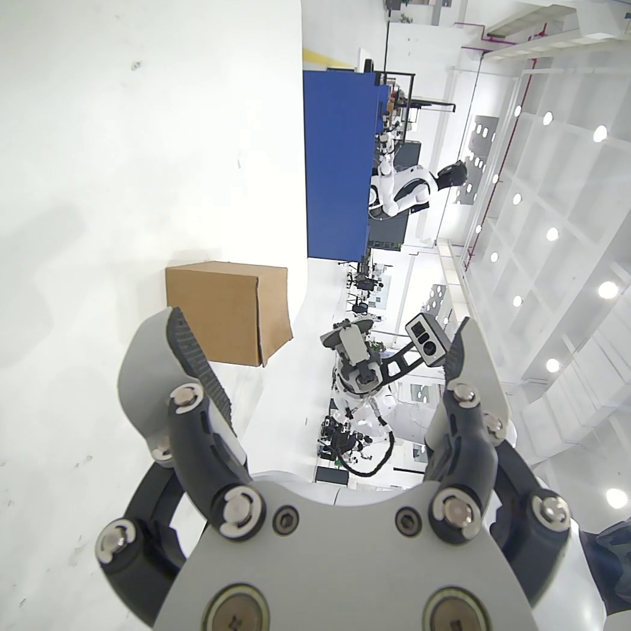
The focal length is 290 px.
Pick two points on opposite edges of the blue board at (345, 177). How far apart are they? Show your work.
Actual span ≈ 61.1 cm
Opposite edges: (345, 71), (345, 260)
Apparent span = 260 - 71 = 189 px
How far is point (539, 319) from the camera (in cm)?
595.3
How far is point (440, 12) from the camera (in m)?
5.696
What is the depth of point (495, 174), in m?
7.254
